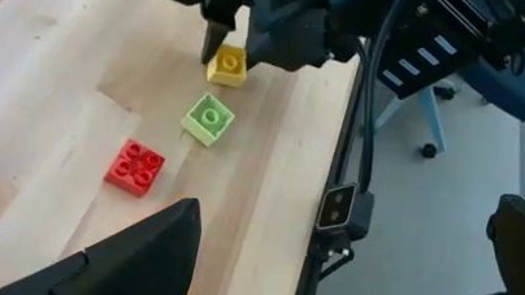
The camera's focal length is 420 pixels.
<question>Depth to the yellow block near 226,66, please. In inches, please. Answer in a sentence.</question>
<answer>Looking through the camera, the yellow block near 226,66 is about 15.1 in away.</answer>
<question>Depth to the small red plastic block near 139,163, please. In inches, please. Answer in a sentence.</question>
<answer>Looking through the camera, the small red plastic block near 139,163 is about 12.5 in away.</answer>
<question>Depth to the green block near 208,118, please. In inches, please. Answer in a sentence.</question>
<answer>Looking through the camera, the green block near 208,118 is about 14.4 in away.</answer>
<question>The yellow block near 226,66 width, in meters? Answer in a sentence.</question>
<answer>Edge to edge, the yellow block near 226,66 spans 0.033 m.</answer>
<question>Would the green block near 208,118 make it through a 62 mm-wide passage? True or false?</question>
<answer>True.</answer>
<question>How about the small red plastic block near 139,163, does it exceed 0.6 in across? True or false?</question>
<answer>True.</answer>
